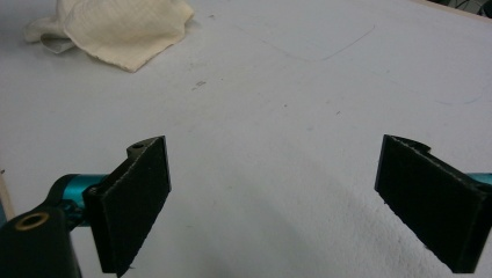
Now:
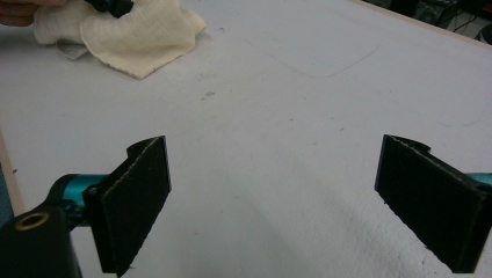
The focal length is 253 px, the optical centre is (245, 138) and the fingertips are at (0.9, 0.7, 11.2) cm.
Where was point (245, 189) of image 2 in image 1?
[239, 178]
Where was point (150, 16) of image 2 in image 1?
[138, 1]
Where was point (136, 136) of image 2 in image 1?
[127, 130]
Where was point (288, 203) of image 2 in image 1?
[283, 190]
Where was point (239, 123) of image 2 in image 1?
[231, 112]
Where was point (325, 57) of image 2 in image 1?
[320, 39]
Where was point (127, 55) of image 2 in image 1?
[115, 45]
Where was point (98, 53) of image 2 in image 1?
[84, 46]
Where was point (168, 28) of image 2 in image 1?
[158, 13]
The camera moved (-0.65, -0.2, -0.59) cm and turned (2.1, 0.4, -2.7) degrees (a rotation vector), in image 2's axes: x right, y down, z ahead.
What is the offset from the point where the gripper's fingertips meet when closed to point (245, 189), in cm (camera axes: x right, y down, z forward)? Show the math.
Match in image 1: (239, 178)
Lens distortion: small
With the camera's turn undone = (239, 178) rotated by (-2.1, -0.4, 2.7) degrees = (235, 187)
Parallax in x = 235 − 245 = -10 px
Pixels from centre = 235 − 245 = -10 px
Depth = (focal length × move right − pixels from centre × move ahead) / parallax = (253 × (-0.65) − (-10) × (-0.59)) / (-10) = (-164.45 − 5.9) / (-10) = -170.35 / (-10) = 17.0 cm
Right of the camera = (x − centre x) × depth / focal length = (245 − 245) × 17.0 / 253 = 0.0 cm
Down from the camera = (y − centre y) × depth / focal length = (189 − 138) × 17.0 / 253 = 3.4 cm
Offset = (right, down, depth) − fingertips = (0.0, 3.4, 17.0) − (0.9, 0.7, 11.2) = (-0.9, 2.7, 5.8) cm
Would the fingertips close on that exact spot? no
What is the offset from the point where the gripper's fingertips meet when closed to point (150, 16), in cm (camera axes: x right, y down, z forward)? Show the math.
Match in image 1: (138, 1)
Lens distortion: small
With the camera's turn undone = (138, 1) rotated by (-2.1, -0.4, 2.7) degrees = (144, 8)
Parallax in y = 8 − 16 = -8 px, too small to triangulate
Estimated depth ≈ 27.1 cm
Right of the camera ≈ -10.3 cm
Down from the camera ≈ -13.2 cm
Offset = (right, down, depth) − fingertips = (-10.3, -13.2, 27.1) − (0.9, 0.7, 11.2) = (-11.2, -13.9, 15.9) cm
Would the fingertips close on that exact spot? no
